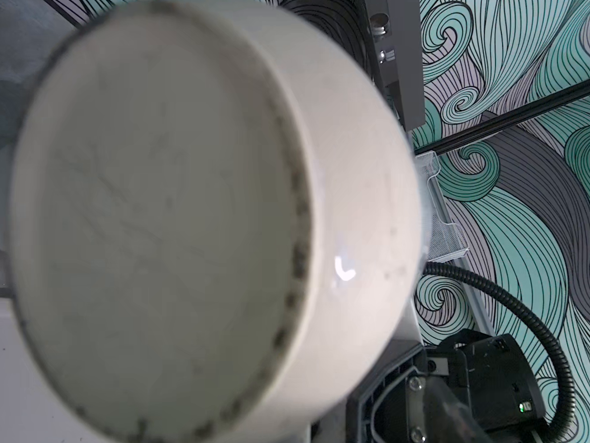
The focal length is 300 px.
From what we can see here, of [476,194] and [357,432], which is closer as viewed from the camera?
[357,432]

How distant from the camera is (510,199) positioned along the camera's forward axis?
712 mm

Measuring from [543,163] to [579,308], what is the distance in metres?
0.35

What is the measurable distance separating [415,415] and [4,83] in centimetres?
42.0

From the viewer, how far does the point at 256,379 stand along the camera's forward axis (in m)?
0.05

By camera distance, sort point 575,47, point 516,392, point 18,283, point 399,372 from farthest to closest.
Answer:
point 575,47
point 516,392
point 399,372
point 18,283

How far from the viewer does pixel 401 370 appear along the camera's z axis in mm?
136

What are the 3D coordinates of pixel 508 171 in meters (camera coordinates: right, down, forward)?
(0.580, -0.127, 0.733)

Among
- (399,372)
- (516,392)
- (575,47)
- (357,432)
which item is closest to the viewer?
(357,432)

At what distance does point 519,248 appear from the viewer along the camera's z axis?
2.205 ft

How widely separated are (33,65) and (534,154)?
97.6cm

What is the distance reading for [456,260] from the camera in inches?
28.11

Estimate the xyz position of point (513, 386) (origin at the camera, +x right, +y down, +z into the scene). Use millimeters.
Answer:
(154, 109, 190)

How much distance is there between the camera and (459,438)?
0.06 metres

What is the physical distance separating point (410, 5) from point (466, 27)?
31.1 centimetres

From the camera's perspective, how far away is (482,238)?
717 mm

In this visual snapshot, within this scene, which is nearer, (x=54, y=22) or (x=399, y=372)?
(x=399, y=372)

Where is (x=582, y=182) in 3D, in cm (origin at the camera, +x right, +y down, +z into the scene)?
(72.2, -9.2, 65.0)

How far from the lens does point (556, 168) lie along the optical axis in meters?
0.68

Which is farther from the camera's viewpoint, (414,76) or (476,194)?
(476,194)

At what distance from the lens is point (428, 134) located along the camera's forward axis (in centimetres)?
77.9

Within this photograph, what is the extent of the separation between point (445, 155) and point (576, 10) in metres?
0.39

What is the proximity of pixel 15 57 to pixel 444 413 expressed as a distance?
0.45 metres
